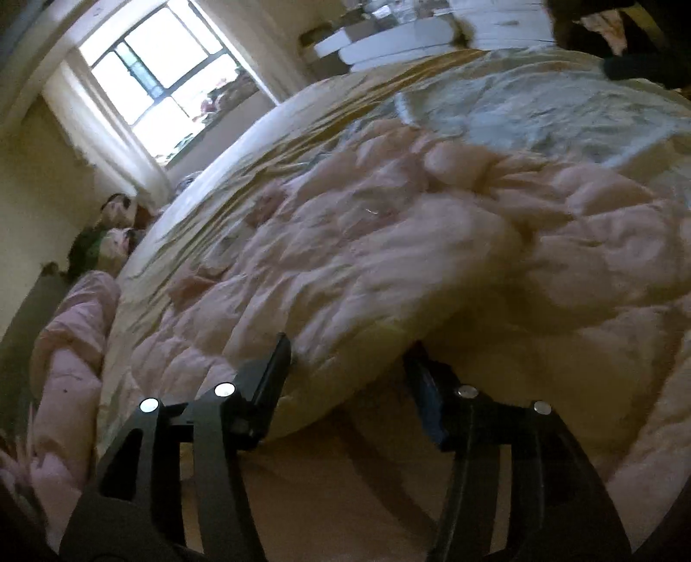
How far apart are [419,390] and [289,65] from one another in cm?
282.3

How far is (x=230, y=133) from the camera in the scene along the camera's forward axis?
7.062ft

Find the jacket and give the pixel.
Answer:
(389,268)

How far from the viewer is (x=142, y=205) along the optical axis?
5.873ft

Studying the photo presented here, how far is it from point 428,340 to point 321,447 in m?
0.090

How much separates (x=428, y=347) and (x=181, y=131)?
3.306 metres

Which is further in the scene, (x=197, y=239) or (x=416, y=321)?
(x=197, y=239)

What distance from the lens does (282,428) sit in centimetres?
12.0

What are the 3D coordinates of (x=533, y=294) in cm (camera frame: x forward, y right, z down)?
(12.1, 10.4, 1.1)

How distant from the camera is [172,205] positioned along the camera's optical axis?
4.132ft

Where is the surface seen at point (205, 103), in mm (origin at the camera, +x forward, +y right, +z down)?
(2022, -1425, -1748)

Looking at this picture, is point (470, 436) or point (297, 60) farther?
point (297, 60)

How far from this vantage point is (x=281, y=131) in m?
0.747

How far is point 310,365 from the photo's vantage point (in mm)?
118

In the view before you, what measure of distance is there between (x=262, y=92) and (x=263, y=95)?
0.035 meters

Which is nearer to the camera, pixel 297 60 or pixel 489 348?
pixel 489 348

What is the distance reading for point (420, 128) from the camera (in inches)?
10.09

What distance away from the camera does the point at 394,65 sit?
656 mm
